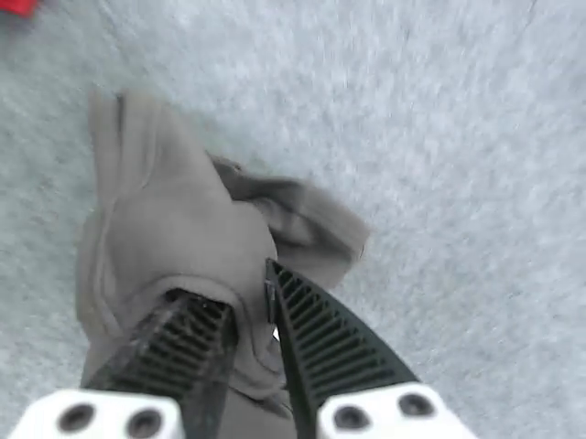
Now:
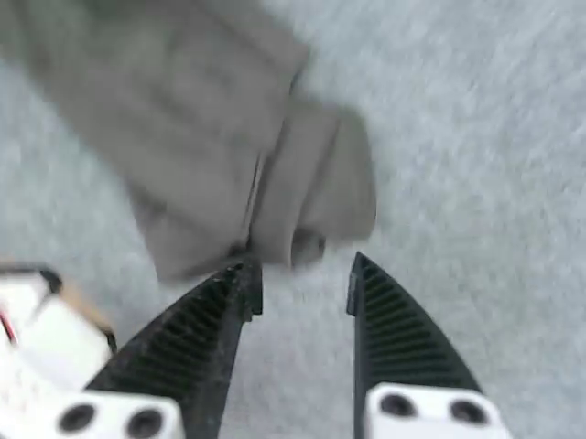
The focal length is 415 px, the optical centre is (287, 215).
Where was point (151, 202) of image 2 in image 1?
hidden
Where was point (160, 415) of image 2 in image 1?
on the gripper
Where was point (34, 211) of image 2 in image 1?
out of view
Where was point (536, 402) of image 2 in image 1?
out of view
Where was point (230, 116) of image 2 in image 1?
hidden
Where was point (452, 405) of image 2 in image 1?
on the gripper
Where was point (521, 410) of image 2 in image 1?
out of view
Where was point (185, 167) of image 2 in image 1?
hidden
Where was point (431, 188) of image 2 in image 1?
hidden
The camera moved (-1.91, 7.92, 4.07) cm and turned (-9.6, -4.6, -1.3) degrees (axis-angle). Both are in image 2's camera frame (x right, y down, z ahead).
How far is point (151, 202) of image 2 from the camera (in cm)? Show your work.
Match in image 1: hidden, so can't triangulate
Estimated depth ~ 23.3 cm
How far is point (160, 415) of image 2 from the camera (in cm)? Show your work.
Match in image 1: it moves with the camera, so can't triangulate
Estimated depth ~ 7.3 cm
